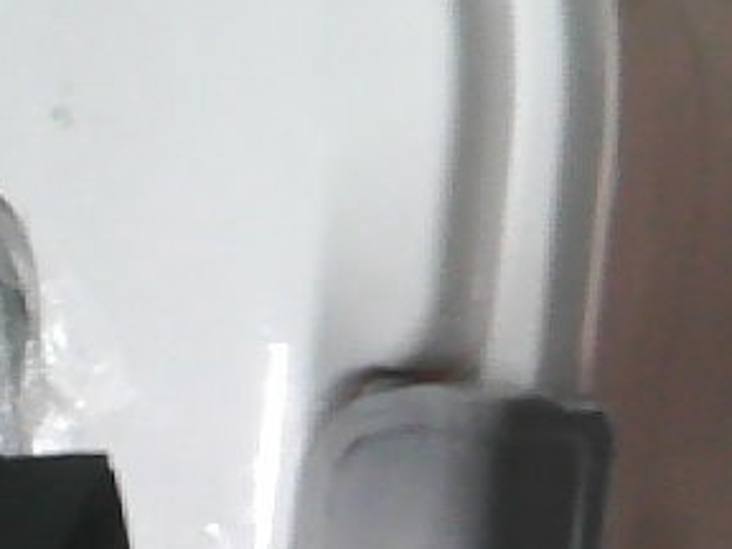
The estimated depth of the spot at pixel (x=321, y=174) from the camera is 15 cm.
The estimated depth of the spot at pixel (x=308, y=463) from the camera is 15 cm.
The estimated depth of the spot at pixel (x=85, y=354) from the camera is 19 cm.
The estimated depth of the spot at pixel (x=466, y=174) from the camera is 13 cm.
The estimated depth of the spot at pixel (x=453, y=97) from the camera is 13 cm.
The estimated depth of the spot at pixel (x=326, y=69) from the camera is 15 cm.
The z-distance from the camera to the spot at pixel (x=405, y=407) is 14 cm.
